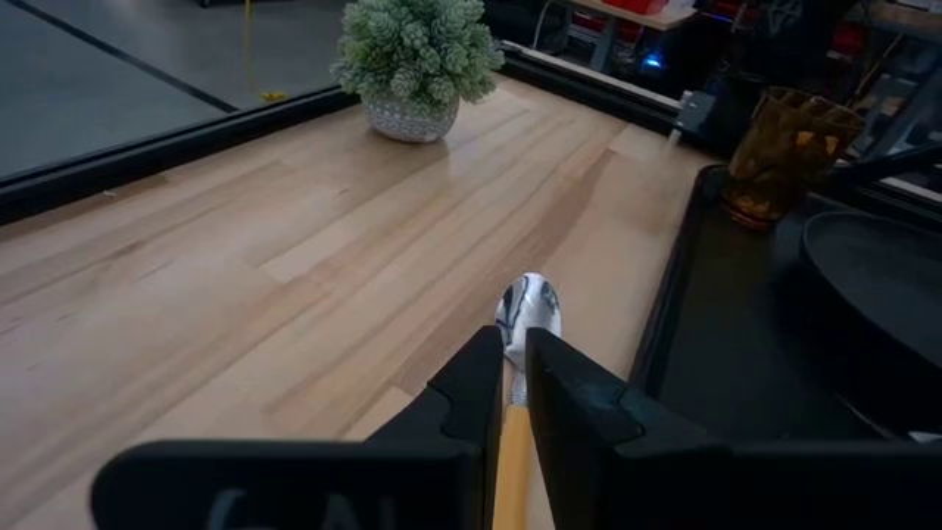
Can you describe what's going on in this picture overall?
A black gripper is positioned over a spoon lying on a light wooden tabletop. A leafy plant in a patterned pot stands toward the back, and a black tray on the right holds an amber cup and a dark round dish. Beyond the table there is a grey floor and a cluttered, dim background.
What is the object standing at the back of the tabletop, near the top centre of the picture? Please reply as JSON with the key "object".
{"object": "potted plant"}
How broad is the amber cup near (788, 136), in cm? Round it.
7
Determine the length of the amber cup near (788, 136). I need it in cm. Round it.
13
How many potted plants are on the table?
Just one
